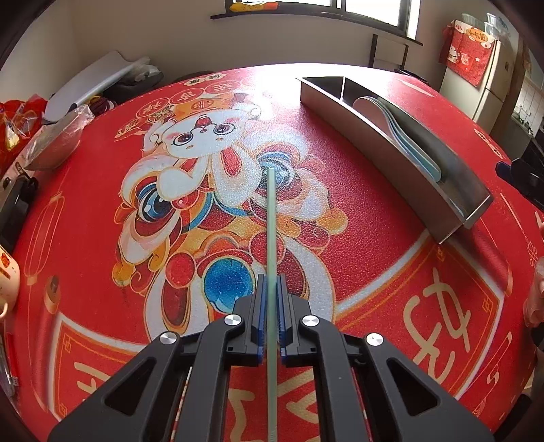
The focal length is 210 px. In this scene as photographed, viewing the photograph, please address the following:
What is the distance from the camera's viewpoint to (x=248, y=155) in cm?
20.3

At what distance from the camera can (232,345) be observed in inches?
2.72

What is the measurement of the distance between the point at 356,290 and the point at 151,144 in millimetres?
286

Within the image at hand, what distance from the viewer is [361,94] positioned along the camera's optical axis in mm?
248

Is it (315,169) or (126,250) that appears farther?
(315,169)

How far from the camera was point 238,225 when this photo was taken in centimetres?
15.7

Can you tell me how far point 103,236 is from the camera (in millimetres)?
155

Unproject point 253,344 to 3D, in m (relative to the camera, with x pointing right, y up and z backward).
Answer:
(-0.007, -0.045, -0.071)

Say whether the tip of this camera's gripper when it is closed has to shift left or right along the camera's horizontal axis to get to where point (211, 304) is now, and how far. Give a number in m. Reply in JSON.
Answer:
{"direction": "left", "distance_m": 0.038}

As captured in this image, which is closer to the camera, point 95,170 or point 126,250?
point 126,250

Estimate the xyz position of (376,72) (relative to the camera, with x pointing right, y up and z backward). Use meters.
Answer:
(0.310, 0.450, -0.432)

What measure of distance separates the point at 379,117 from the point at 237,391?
295 millimetres

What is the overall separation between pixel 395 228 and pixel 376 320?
78mm

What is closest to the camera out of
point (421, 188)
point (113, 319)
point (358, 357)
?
point (358, 357)

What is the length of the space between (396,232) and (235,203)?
13.5cm

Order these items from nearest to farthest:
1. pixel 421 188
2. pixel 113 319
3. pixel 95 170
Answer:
pixel 113 319 < pixel 421 188 < pixel 95 170

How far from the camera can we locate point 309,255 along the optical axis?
5.61 inches

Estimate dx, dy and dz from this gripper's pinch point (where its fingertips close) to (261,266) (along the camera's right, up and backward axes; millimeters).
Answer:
(-6, 8, -8)

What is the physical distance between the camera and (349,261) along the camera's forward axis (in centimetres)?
13.8

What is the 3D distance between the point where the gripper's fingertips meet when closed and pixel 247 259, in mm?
23

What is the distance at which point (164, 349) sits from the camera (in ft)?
0.193

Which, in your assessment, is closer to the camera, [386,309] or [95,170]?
[386,309]

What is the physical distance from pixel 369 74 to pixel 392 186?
462mm

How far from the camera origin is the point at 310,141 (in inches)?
8.47

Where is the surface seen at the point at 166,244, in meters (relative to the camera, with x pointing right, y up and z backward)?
(-0.082, -0.015, -0.150)

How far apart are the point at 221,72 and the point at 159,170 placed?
374mm

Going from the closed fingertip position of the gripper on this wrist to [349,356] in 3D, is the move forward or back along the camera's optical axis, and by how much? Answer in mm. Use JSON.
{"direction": "back", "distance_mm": 66}
